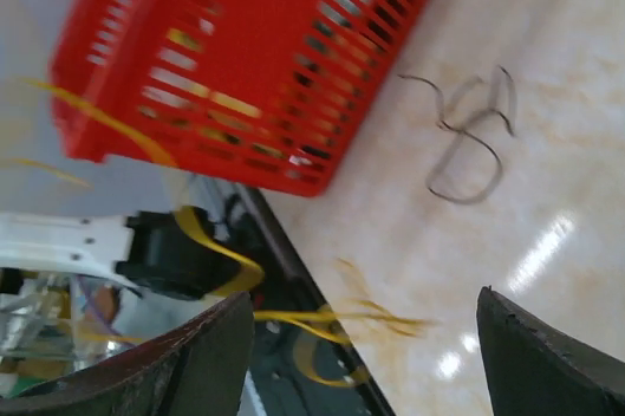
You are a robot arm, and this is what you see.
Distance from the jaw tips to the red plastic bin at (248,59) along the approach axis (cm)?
About 27.3 cm, forward only.

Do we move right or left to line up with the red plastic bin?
Left, I think.

